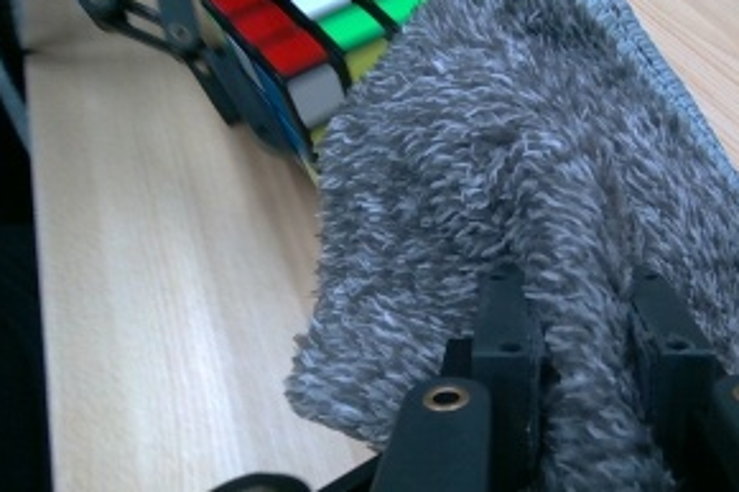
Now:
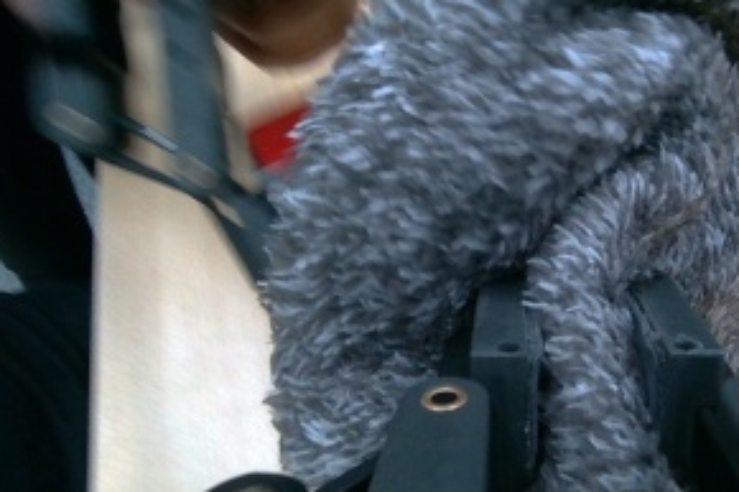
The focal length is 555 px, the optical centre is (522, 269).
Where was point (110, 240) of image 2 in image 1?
[45, 153]
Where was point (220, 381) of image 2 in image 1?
[158, 262]
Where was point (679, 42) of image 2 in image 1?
out of view
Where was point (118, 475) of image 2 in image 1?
[68, 342]
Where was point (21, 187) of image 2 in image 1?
out of view
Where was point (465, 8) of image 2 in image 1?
out of view
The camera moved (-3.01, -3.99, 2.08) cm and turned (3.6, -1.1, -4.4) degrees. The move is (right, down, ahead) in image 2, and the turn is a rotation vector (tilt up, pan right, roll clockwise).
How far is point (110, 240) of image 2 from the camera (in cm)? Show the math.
Same point in image 1: (45, 153)
Lens distortion: small
With the camera's turn undone = (45, 153) rotated by (-3.6, 1.1, 4.4) degrees = (78, 156)
Disparity in y = 156 - 240 = -84 px
Pixels from centre = 156 - 269 = -113 px
Depth = (focal length · move down - pixels from centre · move ahead) / disparity = (555 · (-3.99) - (-113) · 2.08) / (-84) = (-2214.45 - (-235.04)) / (-84) = -1979.41 / (-84) = 23.6 cm
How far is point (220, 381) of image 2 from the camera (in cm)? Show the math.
Same point in image 1: (158, 262)
Lens distortion: small
With the camera's turn undone = (158, 262) rotated by (-3.6, 1.1, 4.4) degrees = (173, 270)
Disparity in y = 270 - 381 = -111 px
Pixels from centre = 270 - 269 = 1 px
Depth = (focal length · move down - pixels from centre · move ahead) / disparity = (555 · (-3.99) - 1 · 2.08) / (-111) = (-2214.45 - 2.08) / (-111) = -2216.53 / (-111) = 20.0 cm
